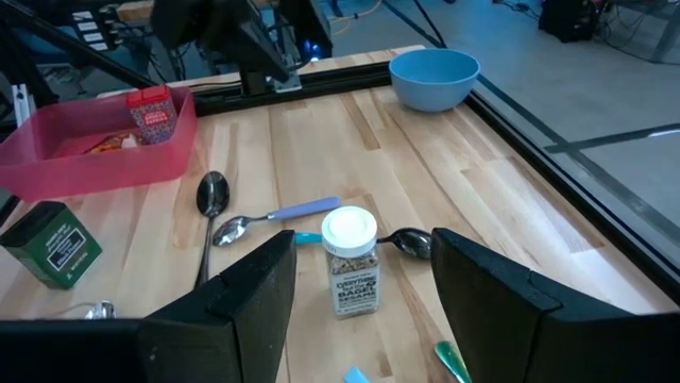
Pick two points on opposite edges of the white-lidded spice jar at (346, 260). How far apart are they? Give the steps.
True size: about 4.0 cm
Edges: (328, 262), (378, 259)
Size in the image = sqrt((378 - 328)^2 + (262 - 259)^2) = 50 px
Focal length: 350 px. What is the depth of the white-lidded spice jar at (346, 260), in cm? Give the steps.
Distance from the camera = focal length * true size / size in the image = 350 * 4.0 / 50 = 28.0 cm
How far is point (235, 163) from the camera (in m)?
0.537
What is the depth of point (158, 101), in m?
0.535
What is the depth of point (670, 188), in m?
1.618
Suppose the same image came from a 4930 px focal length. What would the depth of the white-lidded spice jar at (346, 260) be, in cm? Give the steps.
Distance from the camera = focal length * true size / size in the image = 4930 * 4.0 / 50 = 394.4 cm
